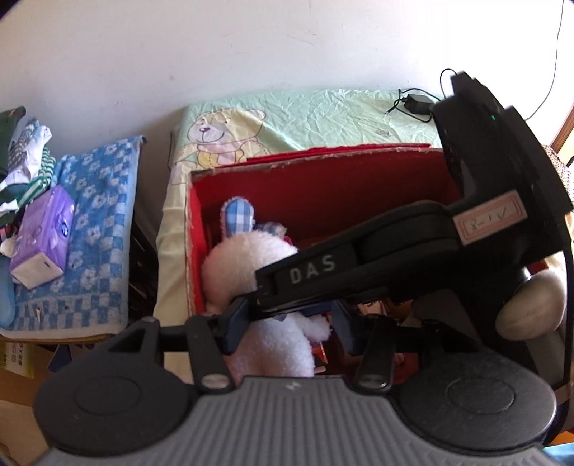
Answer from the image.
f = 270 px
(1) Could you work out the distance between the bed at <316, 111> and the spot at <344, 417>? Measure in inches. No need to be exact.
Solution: approximately 21 inches
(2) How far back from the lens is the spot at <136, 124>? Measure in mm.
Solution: approximately 507 millimeters
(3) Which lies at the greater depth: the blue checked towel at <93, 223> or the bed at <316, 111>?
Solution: the bed
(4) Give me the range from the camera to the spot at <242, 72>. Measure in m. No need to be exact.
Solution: approximately 0.49 meters
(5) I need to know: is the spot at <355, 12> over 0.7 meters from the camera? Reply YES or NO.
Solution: NO
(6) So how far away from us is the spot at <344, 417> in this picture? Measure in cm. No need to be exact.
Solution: approximately 5 centimeters
